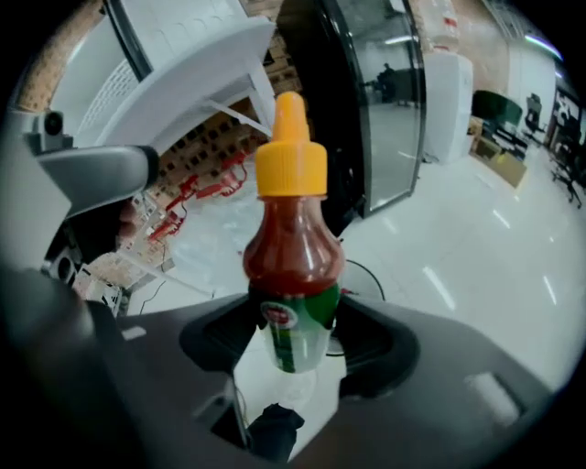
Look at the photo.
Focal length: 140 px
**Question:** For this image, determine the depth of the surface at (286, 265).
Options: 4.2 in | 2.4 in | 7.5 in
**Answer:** 2.4 in

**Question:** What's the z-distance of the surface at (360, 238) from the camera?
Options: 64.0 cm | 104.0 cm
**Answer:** 64.0 cm

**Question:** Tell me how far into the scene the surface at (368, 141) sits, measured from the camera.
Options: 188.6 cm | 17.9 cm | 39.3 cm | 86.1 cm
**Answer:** 39.3 cm

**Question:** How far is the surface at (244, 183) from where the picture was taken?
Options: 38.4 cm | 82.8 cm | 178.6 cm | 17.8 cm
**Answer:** 38.4 cm

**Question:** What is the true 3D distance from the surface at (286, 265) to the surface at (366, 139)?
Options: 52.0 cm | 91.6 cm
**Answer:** 52.0 cm

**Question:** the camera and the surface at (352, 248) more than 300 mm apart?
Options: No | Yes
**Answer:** Yes

